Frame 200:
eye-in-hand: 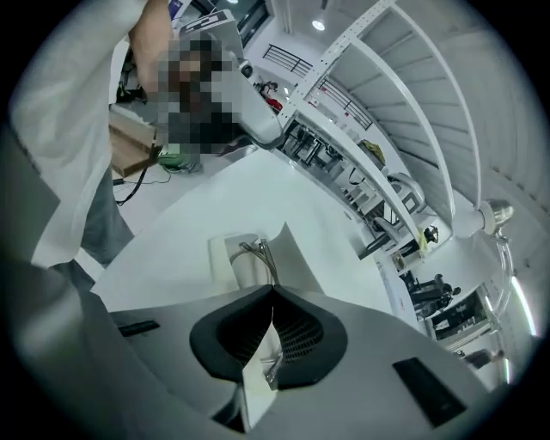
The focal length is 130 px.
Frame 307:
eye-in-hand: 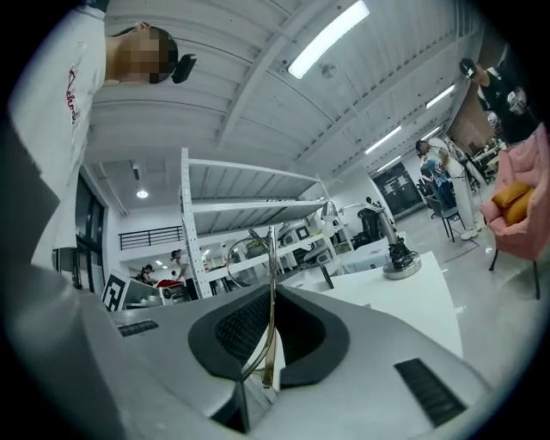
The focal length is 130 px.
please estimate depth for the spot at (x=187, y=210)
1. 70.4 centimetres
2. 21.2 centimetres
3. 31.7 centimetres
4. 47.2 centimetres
1
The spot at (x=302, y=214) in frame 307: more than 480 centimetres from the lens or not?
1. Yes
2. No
2
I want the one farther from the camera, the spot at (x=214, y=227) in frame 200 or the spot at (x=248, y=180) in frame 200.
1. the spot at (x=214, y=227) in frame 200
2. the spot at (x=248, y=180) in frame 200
2
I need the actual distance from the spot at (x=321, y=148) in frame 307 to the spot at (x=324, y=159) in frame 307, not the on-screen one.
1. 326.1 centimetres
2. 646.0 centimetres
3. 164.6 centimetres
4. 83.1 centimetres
4
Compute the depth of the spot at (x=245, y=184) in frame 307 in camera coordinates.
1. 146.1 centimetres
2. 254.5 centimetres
1
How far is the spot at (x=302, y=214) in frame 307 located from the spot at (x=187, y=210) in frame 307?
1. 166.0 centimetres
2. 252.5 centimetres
1
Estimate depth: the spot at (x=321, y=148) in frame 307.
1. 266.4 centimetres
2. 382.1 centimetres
1
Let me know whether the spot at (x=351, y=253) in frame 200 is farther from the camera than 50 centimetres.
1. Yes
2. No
2
